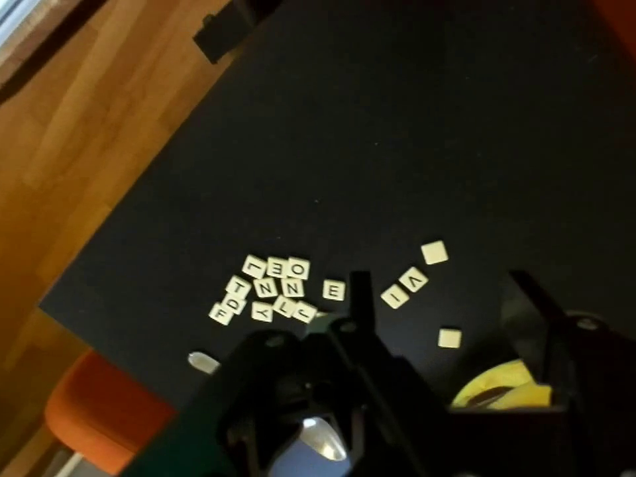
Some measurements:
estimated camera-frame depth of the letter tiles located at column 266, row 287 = 46.7 cm
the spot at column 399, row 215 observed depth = 41.2 cm
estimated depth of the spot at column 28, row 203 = 155.5 cm
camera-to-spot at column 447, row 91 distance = 36.3 cm
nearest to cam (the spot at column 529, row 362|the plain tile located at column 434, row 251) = the spot at column 529, row 362
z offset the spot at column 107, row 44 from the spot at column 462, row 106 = 91.4 cm
